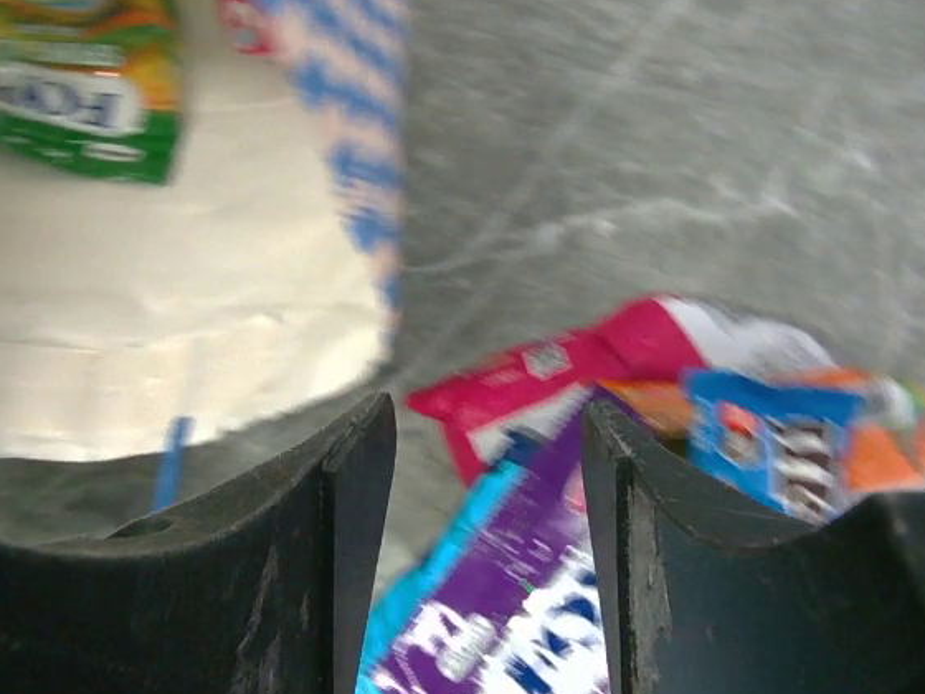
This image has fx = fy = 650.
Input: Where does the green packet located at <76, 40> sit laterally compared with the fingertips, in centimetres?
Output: left by 22.2cm
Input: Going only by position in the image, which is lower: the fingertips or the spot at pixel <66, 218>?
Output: the fingertips
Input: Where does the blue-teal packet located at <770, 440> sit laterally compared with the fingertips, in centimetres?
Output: right by 8.7cm
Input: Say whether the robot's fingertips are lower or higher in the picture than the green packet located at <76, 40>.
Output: lower
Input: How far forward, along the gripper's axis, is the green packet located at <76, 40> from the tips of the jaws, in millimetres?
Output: about 242mm
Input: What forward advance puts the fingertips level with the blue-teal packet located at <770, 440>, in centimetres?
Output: about 2.5cm
